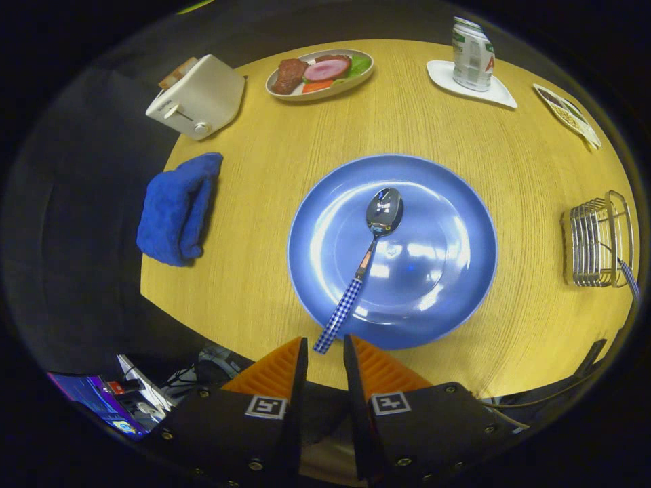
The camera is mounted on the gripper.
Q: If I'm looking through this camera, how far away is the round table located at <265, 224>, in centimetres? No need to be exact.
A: About 28 cm
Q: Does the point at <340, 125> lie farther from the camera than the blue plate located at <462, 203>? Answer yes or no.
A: Yes
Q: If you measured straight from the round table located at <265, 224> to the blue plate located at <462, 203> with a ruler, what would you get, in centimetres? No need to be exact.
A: About 24 cm
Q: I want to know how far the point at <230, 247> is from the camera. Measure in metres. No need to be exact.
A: About 0.30 m
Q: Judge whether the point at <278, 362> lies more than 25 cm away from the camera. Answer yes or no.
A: No
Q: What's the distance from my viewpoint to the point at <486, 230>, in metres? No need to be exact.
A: About 0.17 m
